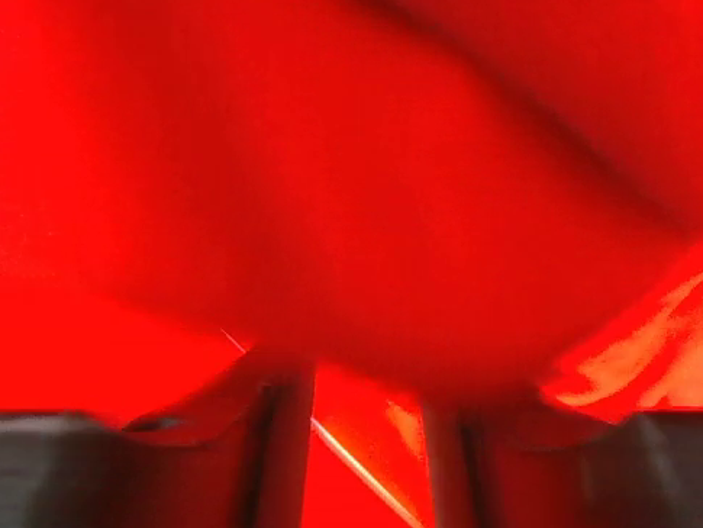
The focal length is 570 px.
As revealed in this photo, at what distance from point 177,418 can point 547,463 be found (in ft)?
0.17

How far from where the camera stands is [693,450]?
0.107ft

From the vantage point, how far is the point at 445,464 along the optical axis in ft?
0.28

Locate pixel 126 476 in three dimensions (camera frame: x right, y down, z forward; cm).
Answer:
(-1.6, 1.5, 4.1)

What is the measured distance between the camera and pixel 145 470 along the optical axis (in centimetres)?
4.4

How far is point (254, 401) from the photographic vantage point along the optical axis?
0.281 ft

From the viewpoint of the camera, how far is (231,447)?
0.203 ft

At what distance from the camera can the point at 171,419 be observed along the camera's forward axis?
7.8 centimetres

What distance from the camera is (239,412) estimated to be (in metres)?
0.08

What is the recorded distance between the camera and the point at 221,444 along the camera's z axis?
2.43 inches

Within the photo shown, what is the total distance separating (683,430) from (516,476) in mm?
17

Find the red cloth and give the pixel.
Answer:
[409, 105]

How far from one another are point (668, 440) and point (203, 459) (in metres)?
0.04

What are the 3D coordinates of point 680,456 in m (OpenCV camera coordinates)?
(0.019, 0.011, 0.032)
